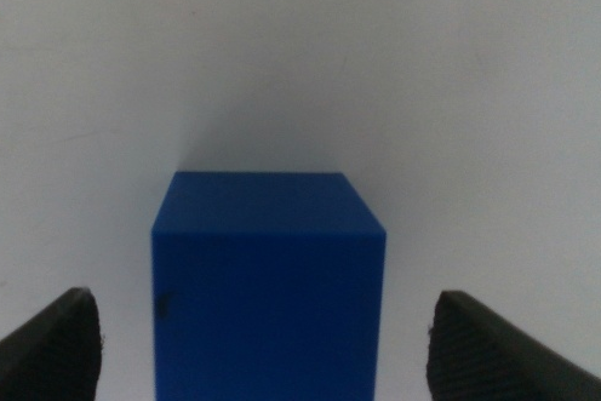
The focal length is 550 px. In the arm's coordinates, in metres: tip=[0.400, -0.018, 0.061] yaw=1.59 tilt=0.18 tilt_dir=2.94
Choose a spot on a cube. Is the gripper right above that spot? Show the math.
Cube: at (265, 282)
Where the gripper would land: (261, 332)
Error right in the picture ~ 0.001 m
Error up in the picture ~ 0.012 m
Picture right, in the arm's axes = (cos(yaw), sin(yaw)) = (cos(1.59), sin(1.59)) = (-0.019, 1.000)
Picture up, in the arm's axes = (-sin(yaw), cos(yaw)) = (-1.000, -0.019)
Move = error right * picture right + error up * picture up = 0.001 * (-0.019, 1.000) + 0.012 * (-1.000, -0.019) = (-0.012, 0.001) m
Target = tip + move = (0.400, -0.018) + (-0.012, 0.001) = (0.388, -0.017) m
Length of the move = sqrt((-0.012)**2 + 0.001**2) = 0.012 m
Lined up (within 0.02 m)? 0.012 < 0.02, so yes
